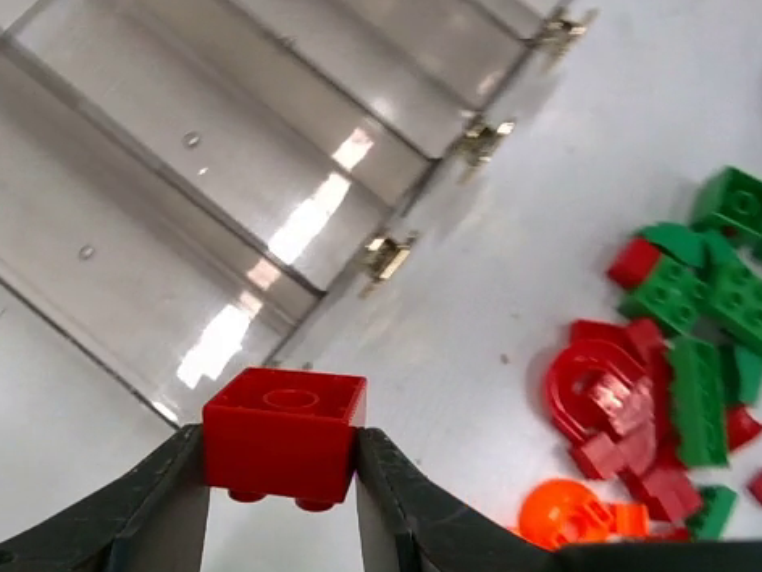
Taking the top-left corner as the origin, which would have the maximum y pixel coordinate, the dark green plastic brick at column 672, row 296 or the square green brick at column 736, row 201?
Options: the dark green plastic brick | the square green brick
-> the dark green plastic brick
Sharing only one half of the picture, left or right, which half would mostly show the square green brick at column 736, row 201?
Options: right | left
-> right
